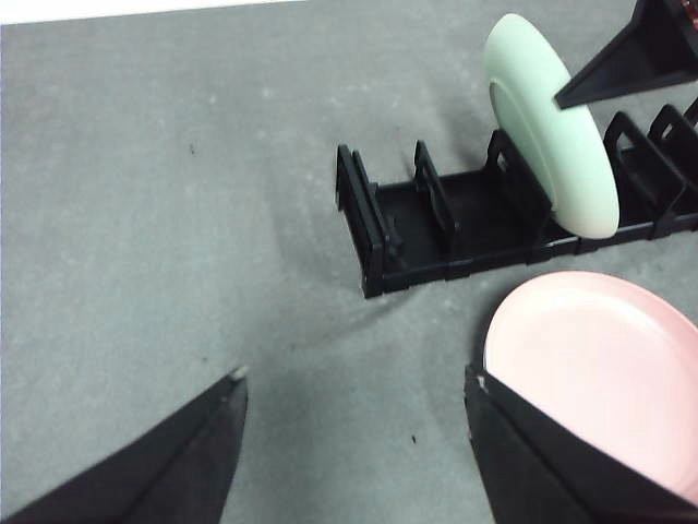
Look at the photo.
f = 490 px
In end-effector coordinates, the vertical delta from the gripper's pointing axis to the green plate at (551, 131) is 3.5 cm up.
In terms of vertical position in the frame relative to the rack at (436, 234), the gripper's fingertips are further down.
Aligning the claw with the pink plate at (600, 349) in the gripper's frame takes 21.0 cm right and 15.1 cm down.
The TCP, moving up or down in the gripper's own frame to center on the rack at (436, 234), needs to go 7.1 cm down.
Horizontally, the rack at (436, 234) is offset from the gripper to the right.
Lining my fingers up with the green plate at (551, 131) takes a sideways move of 13.4 cm right.
